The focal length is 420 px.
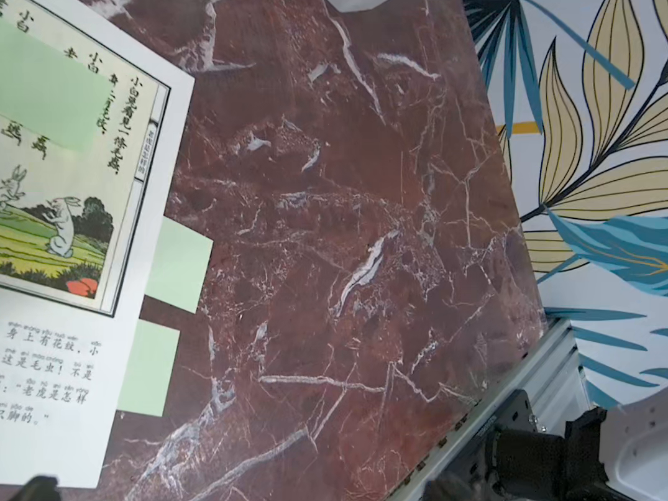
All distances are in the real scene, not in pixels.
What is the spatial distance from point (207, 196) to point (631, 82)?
601mm

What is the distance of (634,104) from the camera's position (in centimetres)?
64.4

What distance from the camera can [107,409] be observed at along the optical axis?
220 mm

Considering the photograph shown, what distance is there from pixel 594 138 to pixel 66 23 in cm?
68.2

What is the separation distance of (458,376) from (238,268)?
30.5 cm

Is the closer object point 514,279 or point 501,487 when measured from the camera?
point 501,487

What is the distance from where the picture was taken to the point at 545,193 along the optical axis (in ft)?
2.397

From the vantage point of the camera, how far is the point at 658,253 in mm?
669

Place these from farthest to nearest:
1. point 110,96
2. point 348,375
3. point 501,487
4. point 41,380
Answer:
point 501,487
point 348,375
point 110,96
point 41,380

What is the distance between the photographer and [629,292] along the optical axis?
70.0 cm

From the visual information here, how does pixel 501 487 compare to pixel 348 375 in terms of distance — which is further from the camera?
pixel 501 487

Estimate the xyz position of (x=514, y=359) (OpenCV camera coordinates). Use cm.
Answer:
(22.1, 13.3, 60.5)

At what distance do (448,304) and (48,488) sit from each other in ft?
1.541

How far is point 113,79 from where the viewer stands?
0.252m

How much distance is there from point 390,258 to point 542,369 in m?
0.339

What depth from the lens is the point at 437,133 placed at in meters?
0.556

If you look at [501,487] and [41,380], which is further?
[501,487]

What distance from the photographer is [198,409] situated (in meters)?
0.264

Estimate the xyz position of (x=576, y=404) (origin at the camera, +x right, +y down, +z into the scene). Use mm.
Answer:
(346, 216, 716)

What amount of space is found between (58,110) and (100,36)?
6.2 centimetres

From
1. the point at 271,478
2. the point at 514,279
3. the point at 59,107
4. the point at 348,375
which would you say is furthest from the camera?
the point at 514,279

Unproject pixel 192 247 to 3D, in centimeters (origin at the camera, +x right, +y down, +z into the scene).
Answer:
(-9.9, -0.2, 27.8)

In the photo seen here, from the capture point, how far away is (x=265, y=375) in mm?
309
